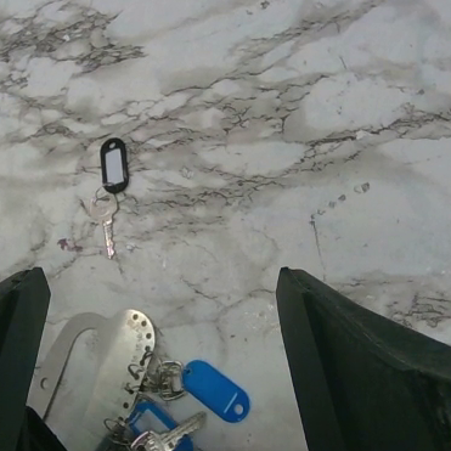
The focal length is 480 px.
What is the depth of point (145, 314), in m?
0.338
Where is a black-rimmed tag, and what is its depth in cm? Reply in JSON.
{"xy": [113, 150], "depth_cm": 38.3}
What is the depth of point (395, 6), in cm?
32.6
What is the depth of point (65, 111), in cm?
41.7
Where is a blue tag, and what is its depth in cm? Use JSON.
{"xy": [204, 381], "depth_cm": 30.8}
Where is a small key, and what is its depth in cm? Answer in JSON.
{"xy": [153, 446], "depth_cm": 30.8}
